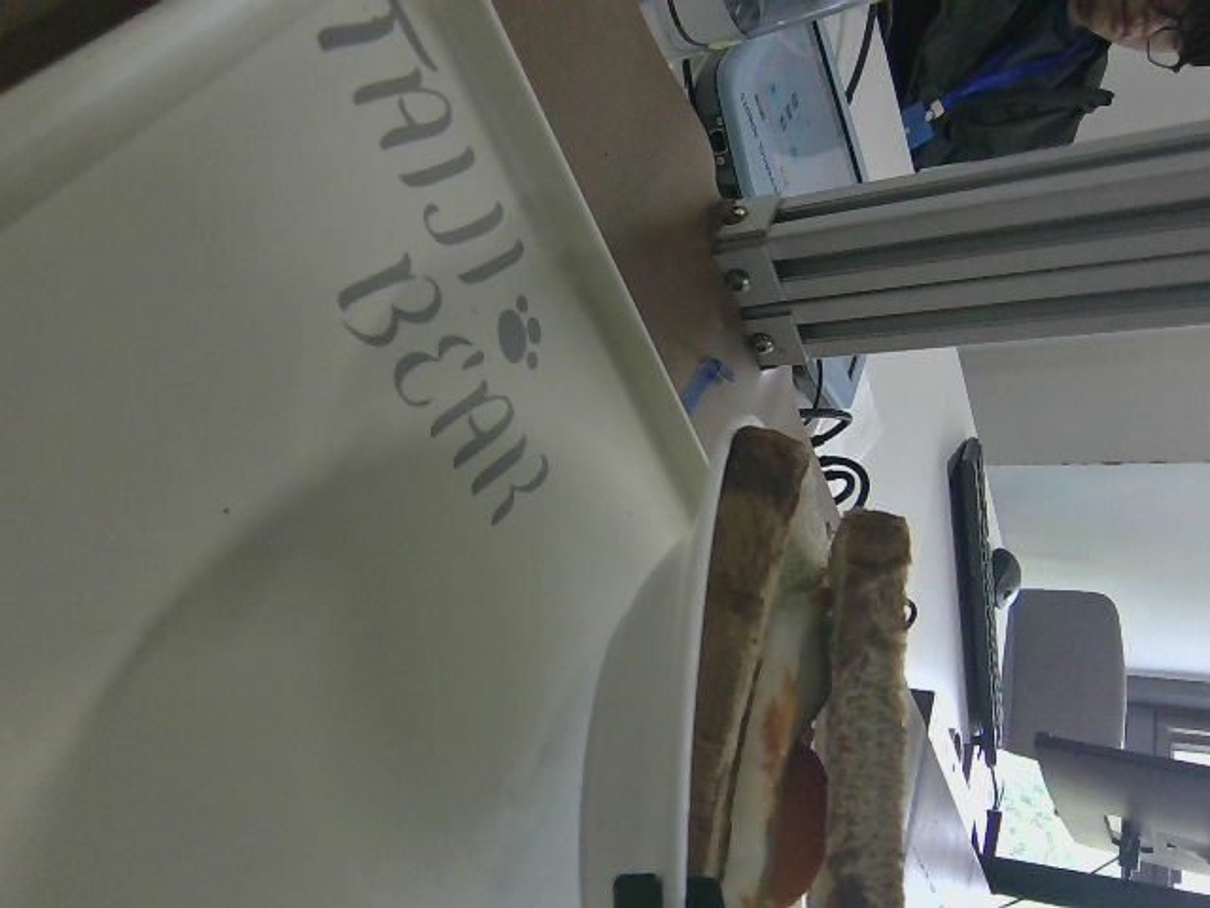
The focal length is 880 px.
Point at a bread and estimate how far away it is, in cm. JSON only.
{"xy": [863, 721], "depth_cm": 18.6}
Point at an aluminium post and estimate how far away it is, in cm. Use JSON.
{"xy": [946, 246], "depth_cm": 32.1}
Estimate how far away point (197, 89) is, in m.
0.167
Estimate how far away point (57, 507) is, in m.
0.143
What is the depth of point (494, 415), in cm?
23.7
